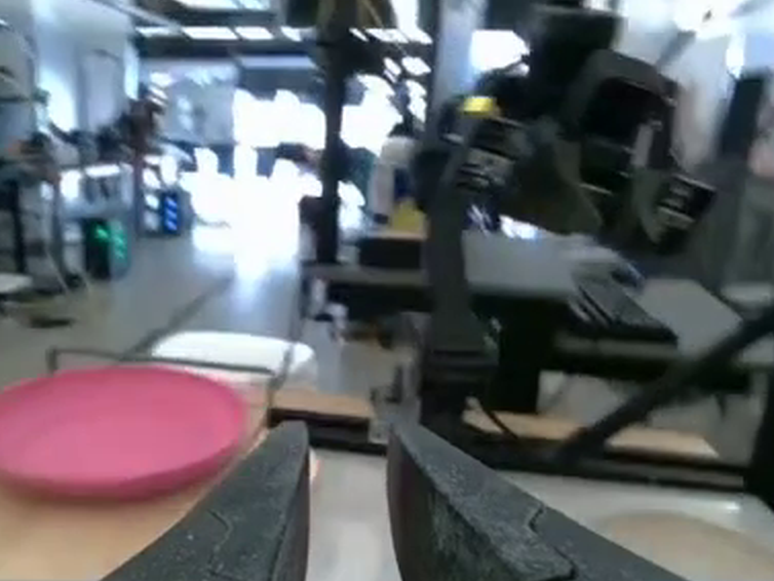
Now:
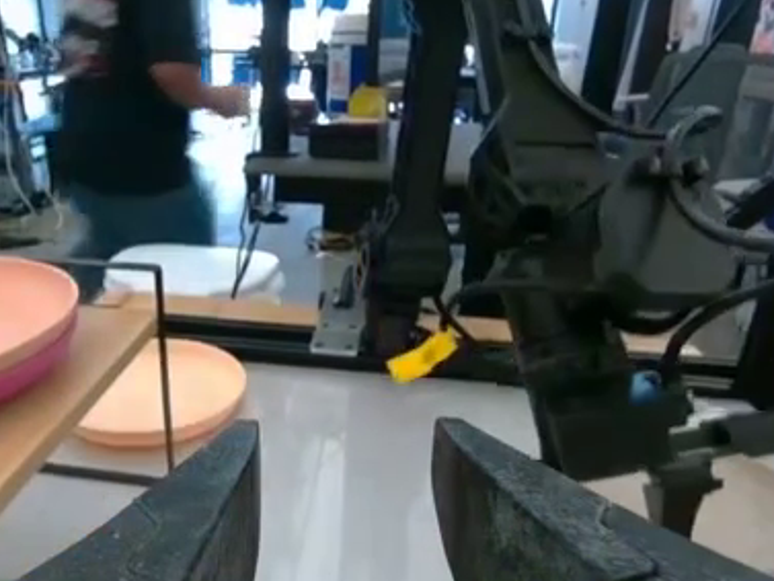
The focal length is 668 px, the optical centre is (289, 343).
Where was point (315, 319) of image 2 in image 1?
[368, 412]
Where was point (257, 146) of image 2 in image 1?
[313, 255]
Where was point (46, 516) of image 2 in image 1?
hidden
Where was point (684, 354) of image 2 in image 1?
[702, 453]
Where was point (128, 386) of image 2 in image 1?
hidden
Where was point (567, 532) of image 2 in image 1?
on the gripper
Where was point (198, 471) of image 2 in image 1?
on the gripper
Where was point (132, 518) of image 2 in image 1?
on the gripper
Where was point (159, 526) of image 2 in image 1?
on the gripper
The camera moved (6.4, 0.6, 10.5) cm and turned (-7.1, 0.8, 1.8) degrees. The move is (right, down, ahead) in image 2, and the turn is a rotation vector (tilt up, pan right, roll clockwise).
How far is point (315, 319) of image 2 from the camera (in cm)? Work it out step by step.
In image 1: (368, 412)
Lens distortion: small
Without the rotation = (368, 412) rotated by (7.1, -0.8, -1.8) degrees = (359, 327)
Shift in x = 359 - 315 = 44 px
Pixels from centre = 359 - 289 = 70 px
Depth = (focal length × move right - pixels from centre × move ahead) / shift = (668 × 6.4 - 70 × 10.5) / 44 = (4275.2 - 735) / 44 = 3540.2 / 44 = 80.5 cm
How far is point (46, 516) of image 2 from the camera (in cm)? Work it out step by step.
In image 1: hidden, so can't triangulate
Depth ≈ 48.1 cm
